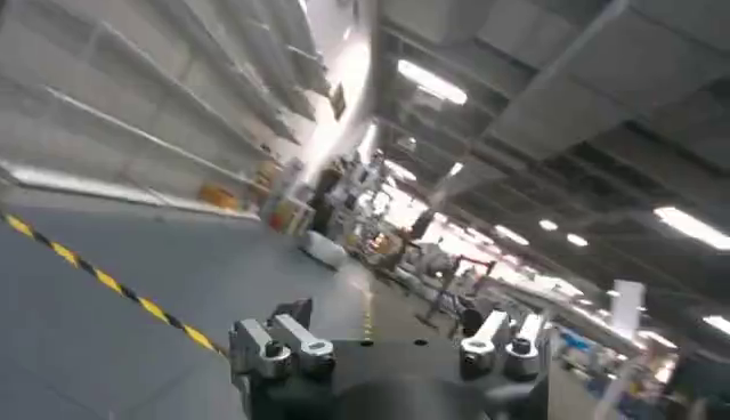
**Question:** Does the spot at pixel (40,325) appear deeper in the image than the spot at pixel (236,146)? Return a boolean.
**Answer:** False

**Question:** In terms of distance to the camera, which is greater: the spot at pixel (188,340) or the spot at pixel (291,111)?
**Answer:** The spot at pixel (291,111)

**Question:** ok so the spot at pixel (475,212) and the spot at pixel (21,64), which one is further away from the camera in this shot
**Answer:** The spot at pixel (475,212)

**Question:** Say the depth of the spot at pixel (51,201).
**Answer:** 1.51 m

